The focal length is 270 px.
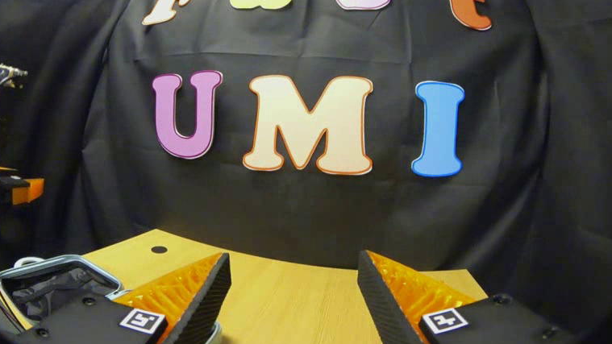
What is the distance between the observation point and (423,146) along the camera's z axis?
0.722 metres

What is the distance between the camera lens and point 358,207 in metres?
0.774

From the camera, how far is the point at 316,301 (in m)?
0.588

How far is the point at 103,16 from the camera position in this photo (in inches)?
29.09

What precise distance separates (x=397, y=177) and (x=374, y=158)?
3.88 inches

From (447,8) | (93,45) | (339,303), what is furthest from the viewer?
(93,45)

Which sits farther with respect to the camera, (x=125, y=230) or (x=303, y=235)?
(x=125, y=230)

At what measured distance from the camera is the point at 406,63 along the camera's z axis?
710mm

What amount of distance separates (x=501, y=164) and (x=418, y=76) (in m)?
0.427

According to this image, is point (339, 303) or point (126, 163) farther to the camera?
point (126, 163)

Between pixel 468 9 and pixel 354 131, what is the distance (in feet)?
2.372

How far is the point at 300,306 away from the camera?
564mm

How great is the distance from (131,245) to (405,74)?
1.123 metres

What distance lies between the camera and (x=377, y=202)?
0.764 meters

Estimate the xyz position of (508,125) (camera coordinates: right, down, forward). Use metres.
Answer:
(0.672, -0.153, 0.653)

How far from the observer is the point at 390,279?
0.391ft

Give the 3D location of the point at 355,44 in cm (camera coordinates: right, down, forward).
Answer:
(16.6, -46.0, 73.3)
